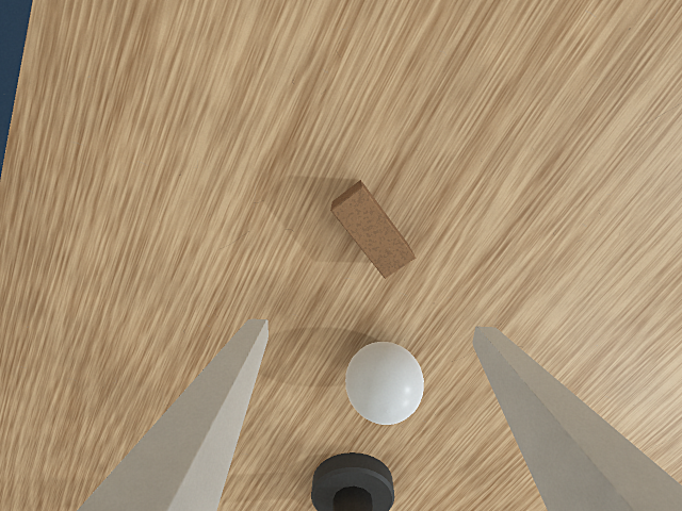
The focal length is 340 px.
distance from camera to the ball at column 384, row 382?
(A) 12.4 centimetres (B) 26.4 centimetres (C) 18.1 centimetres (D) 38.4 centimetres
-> (B)
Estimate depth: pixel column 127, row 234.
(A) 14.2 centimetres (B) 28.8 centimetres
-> (B)
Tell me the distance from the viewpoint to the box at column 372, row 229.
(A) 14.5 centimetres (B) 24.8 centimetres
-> (B)
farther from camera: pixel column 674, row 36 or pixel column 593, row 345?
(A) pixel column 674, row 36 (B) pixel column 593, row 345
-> (B)
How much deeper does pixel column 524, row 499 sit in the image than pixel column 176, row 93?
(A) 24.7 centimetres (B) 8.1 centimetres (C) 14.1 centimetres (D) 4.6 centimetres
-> (C)
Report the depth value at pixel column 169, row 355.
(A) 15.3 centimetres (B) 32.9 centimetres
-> (B)
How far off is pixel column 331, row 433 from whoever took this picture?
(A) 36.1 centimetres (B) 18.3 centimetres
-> (A)
